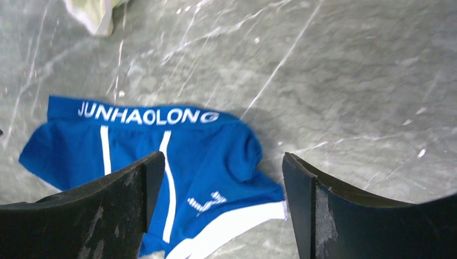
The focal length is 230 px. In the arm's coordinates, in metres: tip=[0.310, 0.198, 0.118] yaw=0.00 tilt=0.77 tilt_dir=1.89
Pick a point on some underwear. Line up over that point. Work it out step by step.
Underwear: pixel (219, 197)
Where the gripper would land: (252, 135)
Offset right in the picture ≈ -0.031 m
Offset up in the picture ≈ -0.063 m
Picture right, in the arm's axes = (cos(yaw), sin(yaw)) = (cos(0.00), sin(0.00)) = (1.000, 0.000)
Picture up, in the arm's axes = (-sin(yaw), cos(yaw)) = (0.000, 1.000)
Move = offset right × picture right + offset up × picture up = -0.031 × (1.000, 0.000) + (-0.063) × (0.000, 1.000) = (-0.031, -0.063) m
Goal = tip + move = (0.310, 0.198) + (-0.031, -0.063) = (0.279, 0.135) m
Distance to move = √((-0.031)² + (-0.063)²) = 0.070 m
Lined up already (within 0.02 m)? 0.070 ≥ 0.02, so no
